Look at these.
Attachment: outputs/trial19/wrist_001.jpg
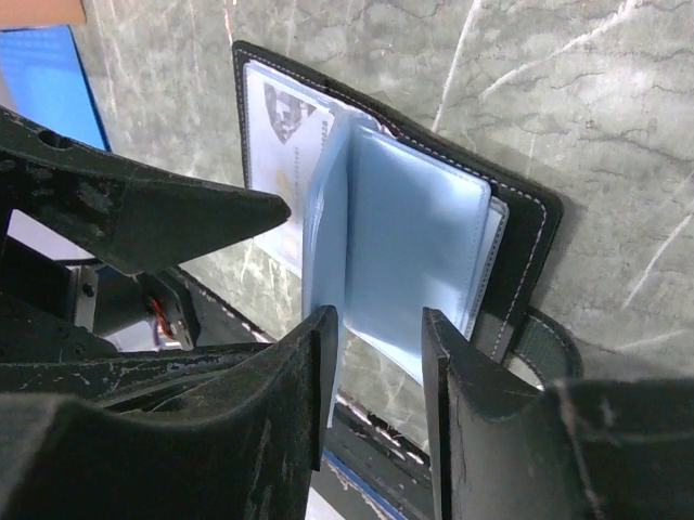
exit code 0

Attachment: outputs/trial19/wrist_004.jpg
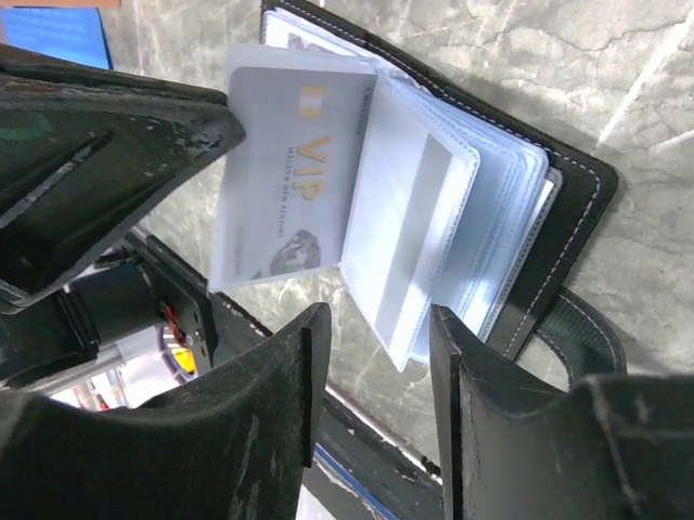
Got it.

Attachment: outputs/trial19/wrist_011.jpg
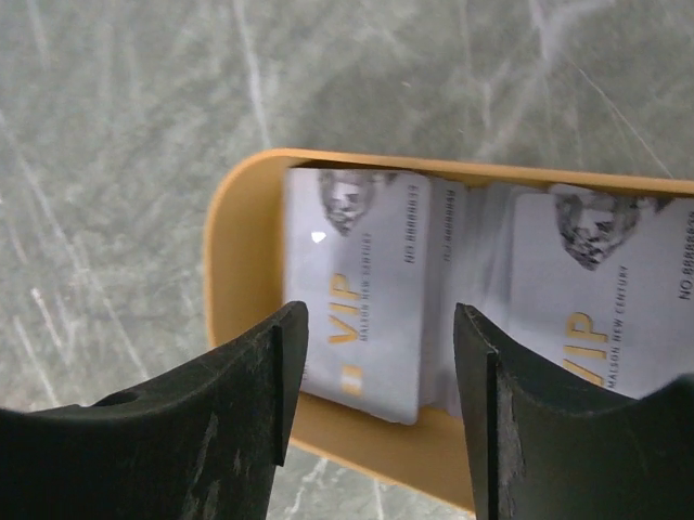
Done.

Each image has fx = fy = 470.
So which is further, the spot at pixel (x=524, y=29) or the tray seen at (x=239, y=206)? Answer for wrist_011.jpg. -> the tray seen at (x=239, y=206)
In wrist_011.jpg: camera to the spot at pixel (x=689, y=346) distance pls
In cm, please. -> ~12.4 cm
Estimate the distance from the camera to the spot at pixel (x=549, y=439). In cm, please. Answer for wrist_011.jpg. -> ~5.2 cm
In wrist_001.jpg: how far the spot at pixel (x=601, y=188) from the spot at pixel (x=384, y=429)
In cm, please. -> ~17.7 cm
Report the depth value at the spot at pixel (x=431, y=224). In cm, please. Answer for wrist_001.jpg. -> ~15.6 cm
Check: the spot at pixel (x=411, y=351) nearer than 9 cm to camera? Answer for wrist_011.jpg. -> no
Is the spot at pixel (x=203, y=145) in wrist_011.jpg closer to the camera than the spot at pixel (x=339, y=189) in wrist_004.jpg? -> no
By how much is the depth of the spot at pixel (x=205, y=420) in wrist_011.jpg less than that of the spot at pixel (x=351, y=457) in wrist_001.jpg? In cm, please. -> 21.8 cm
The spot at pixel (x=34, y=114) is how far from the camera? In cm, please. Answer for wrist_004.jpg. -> ~12.6 cm
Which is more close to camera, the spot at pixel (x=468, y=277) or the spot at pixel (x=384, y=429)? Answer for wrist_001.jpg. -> the spot at pixel (x=468, y=277)
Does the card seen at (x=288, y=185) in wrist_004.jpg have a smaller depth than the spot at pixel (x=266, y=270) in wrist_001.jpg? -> yes
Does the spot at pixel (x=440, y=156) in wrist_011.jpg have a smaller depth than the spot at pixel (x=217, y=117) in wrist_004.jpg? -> no
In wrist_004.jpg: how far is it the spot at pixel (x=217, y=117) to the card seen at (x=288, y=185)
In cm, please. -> ~3.7 cm
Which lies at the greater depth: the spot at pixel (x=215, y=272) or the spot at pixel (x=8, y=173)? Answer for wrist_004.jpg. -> the spot at pixel (x=215, y=272)
